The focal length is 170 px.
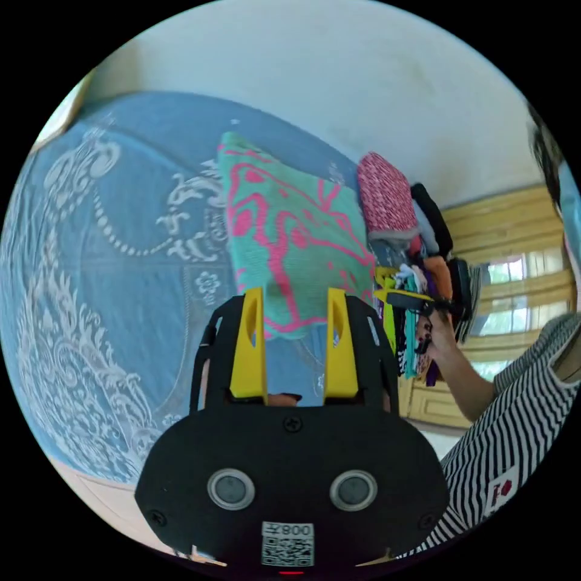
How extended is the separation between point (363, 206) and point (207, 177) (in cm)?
61.8

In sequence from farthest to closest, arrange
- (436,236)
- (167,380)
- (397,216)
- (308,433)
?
(436,236) > (397,216) > (167,380) > (308,433)

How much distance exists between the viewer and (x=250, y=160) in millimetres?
292

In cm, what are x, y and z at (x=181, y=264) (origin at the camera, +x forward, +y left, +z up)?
(24.5, 18.5, 5.2)

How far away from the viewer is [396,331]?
602 millimetres

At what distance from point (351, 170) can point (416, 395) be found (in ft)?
8.076

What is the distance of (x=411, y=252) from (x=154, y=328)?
122.3 cm

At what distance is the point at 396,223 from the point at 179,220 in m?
0.749

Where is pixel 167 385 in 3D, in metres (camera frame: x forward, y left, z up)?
(0.209, 0.205, -0.148)

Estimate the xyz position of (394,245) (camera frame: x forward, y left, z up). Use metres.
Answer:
(0.723, -0.501, 0.245)

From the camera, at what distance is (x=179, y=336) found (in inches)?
9.25

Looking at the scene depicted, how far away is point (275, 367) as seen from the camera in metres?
0.333

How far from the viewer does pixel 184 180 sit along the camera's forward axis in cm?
24.6

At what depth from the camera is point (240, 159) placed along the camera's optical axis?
0.919ft

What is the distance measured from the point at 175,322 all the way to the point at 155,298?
1.99 inches

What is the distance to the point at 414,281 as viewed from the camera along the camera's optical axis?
56.8 centimetres

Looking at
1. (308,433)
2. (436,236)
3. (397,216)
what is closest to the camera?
(308,433)

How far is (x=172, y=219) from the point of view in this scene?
236 mm

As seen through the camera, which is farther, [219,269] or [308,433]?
[219,269]

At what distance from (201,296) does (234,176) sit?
22.8cm

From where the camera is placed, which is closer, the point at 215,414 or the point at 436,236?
the point at 215,414

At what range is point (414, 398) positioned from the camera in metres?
1.592

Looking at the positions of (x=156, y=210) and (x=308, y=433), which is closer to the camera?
(x=308, y=433)
